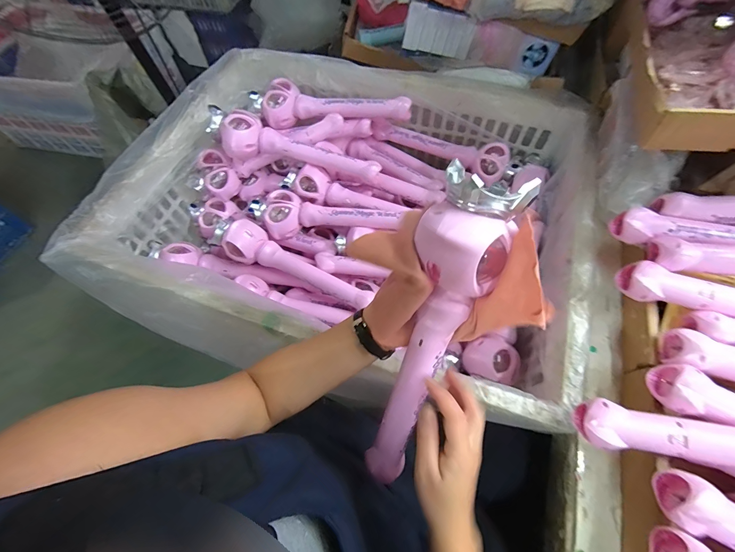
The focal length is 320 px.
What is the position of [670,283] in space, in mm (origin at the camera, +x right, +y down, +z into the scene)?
(374, 9, 391)

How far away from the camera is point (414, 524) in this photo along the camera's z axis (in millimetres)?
408

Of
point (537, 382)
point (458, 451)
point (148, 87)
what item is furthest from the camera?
point (148, 87)

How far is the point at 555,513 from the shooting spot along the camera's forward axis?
377mm

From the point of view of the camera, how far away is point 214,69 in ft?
2.368

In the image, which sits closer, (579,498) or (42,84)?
(579,498)

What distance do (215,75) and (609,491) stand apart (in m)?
1.001

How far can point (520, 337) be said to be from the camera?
56.2 centimetres

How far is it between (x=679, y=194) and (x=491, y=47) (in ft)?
1.653

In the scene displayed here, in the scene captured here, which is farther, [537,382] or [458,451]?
[537,382]

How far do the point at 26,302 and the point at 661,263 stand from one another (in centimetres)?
192.7

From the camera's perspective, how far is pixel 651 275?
0.393 m

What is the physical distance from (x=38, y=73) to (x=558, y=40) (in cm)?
203.4

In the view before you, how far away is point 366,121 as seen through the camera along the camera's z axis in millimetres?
746

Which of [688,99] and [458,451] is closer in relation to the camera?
[458,451]

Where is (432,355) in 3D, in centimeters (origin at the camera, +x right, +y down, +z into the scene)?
(6.5, 8.0, 31.6)

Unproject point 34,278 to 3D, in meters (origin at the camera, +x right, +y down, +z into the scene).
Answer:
(-1.428, 0.010, 1.359)

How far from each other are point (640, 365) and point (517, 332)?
0.185 meters

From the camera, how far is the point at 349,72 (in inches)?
28.96

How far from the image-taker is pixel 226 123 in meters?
0.629

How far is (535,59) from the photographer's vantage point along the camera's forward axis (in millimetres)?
717

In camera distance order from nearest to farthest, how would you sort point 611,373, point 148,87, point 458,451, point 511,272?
point 511,272, point 458,451, point 611,373, point 148,87

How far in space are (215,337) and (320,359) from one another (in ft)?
0.815
